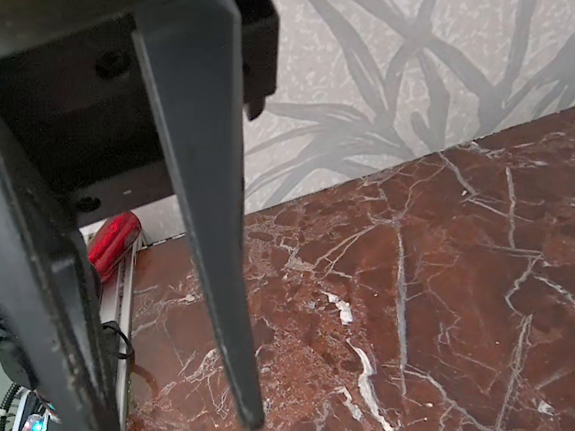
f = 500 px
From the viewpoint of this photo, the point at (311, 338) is 502 mm away.
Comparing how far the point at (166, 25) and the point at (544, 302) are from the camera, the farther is the point at (544, 302).
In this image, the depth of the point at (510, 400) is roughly 415 mm.
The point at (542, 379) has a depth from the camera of 426 mm.
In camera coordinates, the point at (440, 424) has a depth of 407 mm.
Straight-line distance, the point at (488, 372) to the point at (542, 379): 37 mm.
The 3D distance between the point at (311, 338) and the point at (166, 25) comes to 431 mm.
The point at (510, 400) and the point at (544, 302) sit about 109 mm from each other.
